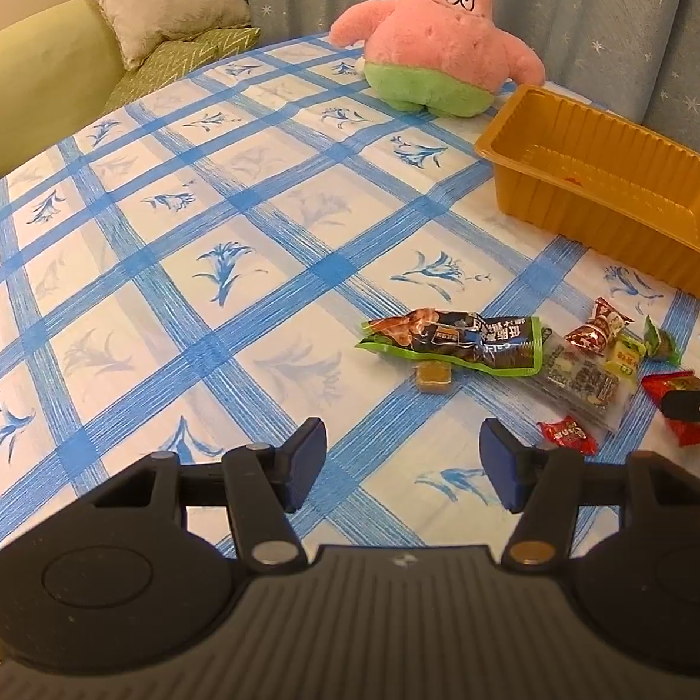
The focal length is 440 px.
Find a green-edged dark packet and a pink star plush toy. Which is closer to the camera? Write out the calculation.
Green-edged dark packet: pixel (505, 347), depth ≈ 25.9 cm
Pink star plush toy: pixel (437, 52), depth ≈ 39.5 cm
Compare the depths: 25.9 < 39.5
Answer: green-edged dark packet
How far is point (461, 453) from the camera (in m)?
0.245
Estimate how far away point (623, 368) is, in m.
0.278
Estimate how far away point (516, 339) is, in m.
0.259
